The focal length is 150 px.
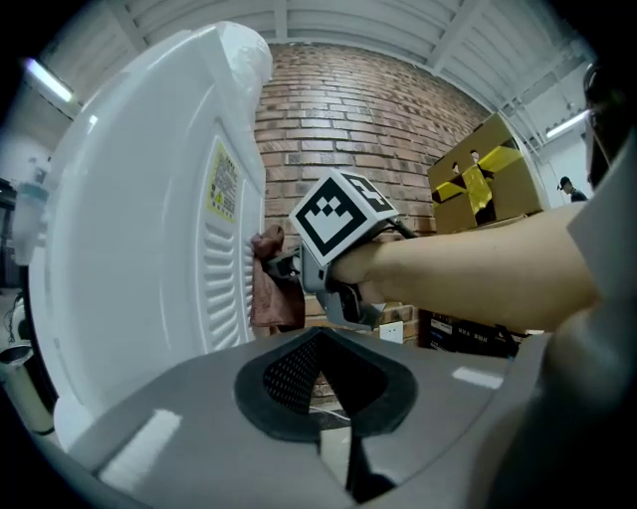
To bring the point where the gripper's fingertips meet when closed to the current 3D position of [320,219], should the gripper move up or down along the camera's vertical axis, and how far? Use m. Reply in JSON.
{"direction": "up", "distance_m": 0.084}

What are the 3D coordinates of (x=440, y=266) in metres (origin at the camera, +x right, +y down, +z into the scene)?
(0.101, 0.011, 0.103)

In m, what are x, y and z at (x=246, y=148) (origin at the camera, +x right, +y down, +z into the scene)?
(-0.098, -0.146, 0.172)

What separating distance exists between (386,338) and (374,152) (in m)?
0.659

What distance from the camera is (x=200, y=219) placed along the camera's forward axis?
9.6cm

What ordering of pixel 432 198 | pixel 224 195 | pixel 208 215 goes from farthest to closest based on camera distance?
1. pixel 432 198
2. pixel 224 195
3. pixel 208 215

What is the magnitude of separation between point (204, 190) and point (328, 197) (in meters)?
0.102

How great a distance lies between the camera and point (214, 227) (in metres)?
0.116

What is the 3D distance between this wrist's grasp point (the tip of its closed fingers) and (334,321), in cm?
7.4

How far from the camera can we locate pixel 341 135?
1.575 ft

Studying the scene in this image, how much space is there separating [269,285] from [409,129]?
86.4 centimetres

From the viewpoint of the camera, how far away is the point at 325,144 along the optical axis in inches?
18.53

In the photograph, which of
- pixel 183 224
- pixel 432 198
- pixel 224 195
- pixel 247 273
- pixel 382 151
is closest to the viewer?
pixel 183 224

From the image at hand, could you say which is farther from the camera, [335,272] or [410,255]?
[335,272]

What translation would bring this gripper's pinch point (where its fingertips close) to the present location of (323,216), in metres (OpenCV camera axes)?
(-0.002, -0.086, 0.020)

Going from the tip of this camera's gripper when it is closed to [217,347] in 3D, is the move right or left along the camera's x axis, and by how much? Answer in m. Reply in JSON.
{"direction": "left", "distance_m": 0.092}

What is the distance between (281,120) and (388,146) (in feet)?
1.438

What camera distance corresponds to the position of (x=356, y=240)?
0.121 metres

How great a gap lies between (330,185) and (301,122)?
22.62 inches

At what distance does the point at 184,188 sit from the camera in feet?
0.239

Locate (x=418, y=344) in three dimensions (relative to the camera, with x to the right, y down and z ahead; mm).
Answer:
(363, 327, 431)

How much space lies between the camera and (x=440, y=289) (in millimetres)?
106

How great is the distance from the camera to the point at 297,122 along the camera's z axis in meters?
0.472

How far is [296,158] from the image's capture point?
17.97 inches

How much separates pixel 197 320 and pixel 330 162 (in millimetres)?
538

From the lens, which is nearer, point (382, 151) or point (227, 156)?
point (227, 156)
